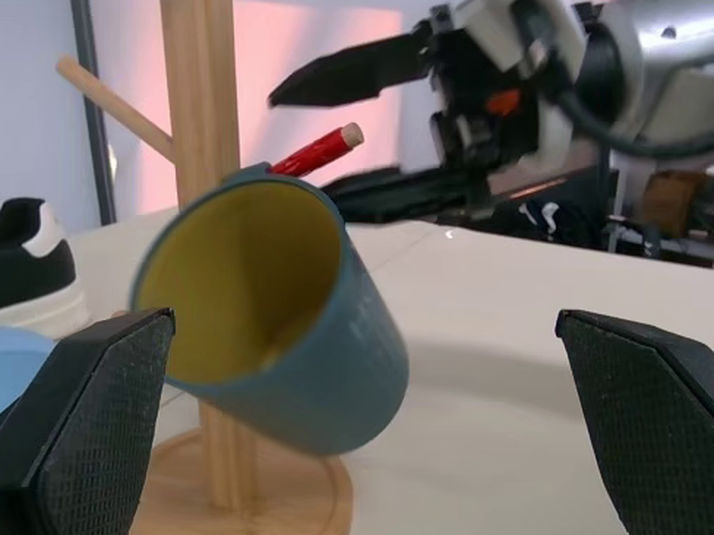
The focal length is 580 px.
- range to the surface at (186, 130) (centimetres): 23
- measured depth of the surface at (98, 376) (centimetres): 7
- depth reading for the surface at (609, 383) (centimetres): 9
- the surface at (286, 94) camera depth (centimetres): 27
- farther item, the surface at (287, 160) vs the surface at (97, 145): surface at (97, 145)
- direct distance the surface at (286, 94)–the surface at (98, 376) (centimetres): 22
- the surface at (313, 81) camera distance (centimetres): 26
